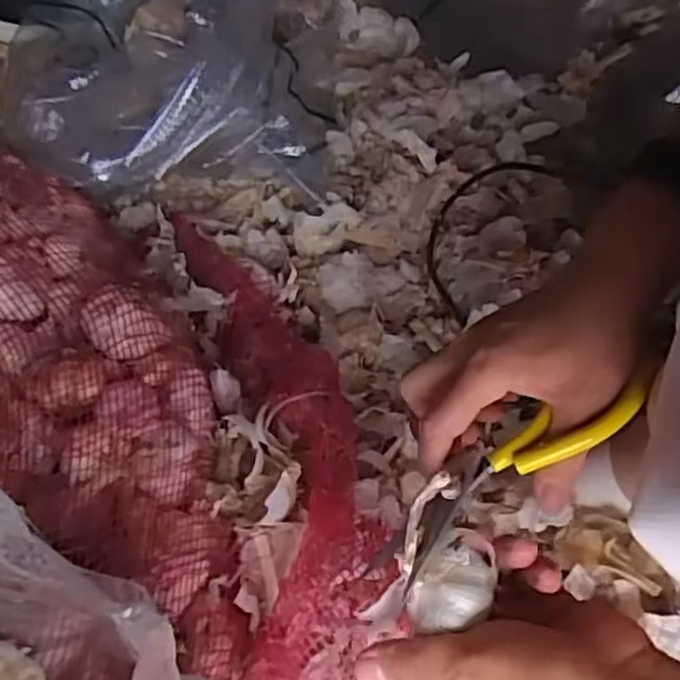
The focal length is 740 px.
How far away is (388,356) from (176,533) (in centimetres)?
23.6

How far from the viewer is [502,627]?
1.055ft

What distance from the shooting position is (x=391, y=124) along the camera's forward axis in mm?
673

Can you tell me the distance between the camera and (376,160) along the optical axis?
668 millimetres

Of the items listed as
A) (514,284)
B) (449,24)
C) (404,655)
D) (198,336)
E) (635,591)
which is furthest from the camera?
(449,24)

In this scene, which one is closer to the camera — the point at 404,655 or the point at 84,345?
the point at 404,655

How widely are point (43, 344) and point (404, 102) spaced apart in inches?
14.83

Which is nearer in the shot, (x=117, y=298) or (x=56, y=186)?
(x=117, y=298)

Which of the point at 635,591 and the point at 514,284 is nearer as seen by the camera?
the point at 635,591

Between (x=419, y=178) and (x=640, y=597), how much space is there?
1.222 feet

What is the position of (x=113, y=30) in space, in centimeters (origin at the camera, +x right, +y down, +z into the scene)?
(-21.9, -29.9, 70.6)

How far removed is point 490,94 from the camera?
27.67 inches

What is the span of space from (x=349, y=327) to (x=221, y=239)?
0.462ft

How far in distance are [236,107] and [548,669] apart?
474mm

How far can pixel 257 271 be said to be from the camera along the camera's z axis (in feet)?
2.011

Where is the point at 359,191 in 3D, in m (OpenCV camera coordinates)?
(0.017, -0.131, 0.647)

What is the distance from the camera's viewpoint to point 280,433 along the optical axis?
0.499m

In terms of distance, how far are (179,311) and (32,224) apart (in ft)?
0.452

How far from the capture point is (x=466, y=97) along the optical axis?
0.688m

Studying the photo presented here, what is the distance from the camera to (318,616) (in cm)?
46.8

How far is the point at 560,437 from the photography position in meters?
0.365

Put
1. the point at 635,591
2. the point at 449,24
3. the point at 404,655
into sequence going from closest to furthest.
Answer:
the point at 404,655, the point at 635,591, the point at 449,24

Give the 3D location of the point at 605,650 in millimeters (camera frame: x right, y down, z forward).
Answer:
(108, 127, 303)
